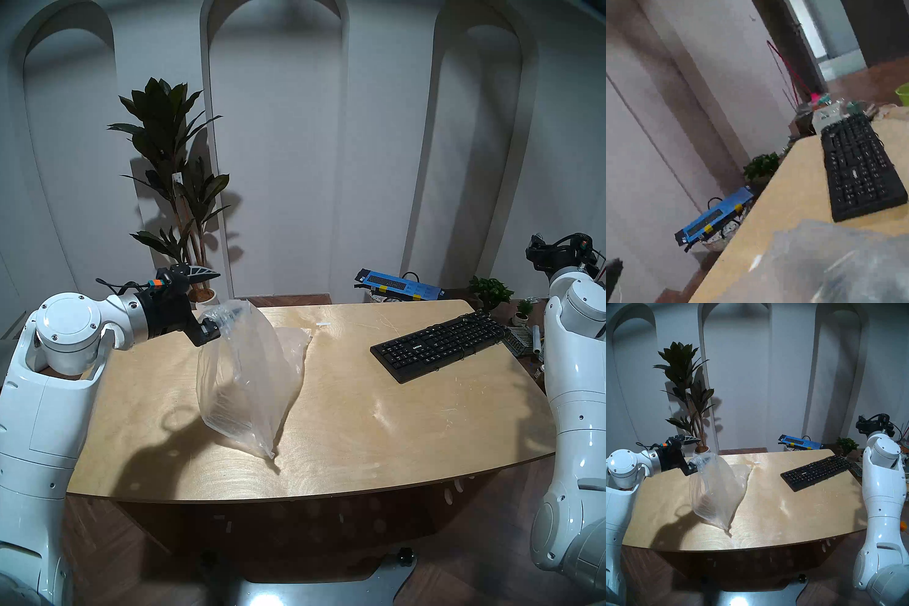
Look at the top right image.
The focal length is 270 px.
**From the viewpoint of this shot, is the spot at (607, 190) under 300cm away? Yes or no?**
Yes

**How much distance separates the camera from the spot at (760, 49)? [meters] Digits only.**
3.480

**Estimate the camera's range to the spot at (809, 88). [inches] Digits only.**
164.2

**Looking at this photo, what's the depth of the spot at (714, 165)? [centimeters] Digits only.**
243.6

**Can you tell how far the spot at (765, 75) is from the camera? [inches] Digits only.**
135.2

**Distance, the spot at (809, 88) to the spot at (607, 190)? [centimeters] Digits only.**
336.7

